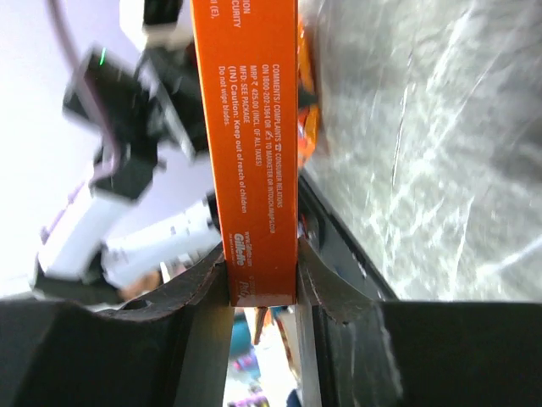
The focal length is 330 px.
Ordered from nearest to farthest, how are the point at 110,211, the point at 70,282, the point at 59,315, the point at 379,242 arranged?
the point at 59,315
the point at 379,242
the point at 110,211
the point at 70,282

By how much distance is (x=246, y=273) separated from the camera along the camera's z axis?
0.11 meters

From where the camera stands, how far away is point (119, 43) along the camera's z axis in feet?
2.04

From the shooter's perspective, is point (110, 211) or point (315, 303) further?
point (110, 211)

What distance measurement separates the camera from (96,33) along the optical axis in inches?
23.75

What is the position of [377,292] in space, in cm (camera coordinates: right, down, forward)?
(10.8, 9.8, 35.8)

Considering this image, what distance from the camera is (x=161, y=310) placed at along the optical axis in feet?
0.22

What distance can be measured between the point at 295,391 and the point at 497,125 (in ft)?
3.51

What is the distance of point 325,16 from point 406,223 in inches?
8.31

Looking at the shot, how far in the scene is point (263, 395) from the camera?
7.615ft

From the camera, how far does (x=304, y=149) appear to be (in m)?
0.42

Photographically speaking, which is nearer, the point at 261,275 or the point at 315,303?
the point at 315,303

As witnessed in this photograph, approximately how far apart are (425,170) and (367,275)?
0.18 metres

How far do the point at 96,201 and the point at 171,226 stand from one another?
5.43 inches

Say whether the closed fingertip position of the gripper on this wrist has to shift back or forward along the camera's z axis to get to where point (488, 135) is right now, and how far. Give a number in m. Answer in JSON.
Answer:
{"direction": "forward", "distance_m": 0.022}

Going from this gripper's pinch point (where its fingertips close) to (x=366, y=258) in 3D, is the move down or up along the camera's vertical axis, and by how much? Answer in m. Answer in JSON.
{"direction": "down", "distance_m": 0.046}

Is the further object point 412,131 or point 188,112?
point 188,112

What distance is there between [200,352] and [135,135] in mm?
344

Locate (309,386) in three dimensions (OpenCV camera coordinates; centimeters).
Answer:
(0.7, 3.9, 7.1)

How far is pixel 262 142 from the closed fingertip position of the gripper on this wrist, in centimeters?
6.7

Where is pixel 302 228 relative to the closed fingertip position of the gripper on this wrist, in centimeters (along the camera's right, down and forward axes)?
(4.8, 2.6, 41.0)

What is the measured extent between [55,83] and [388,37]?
2.144 feet

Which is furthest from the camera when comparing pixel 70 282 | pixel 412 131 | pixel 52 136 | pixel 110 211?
pixel 52 136

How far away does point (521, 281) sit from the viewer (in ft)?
0.56

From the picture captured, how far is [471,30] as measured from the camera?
0.17 metres

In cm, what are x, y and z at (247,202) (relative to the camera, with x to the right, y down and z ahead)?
(-0.9, 0.0, 10.1)

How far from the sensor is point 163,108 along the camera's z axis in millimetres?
279
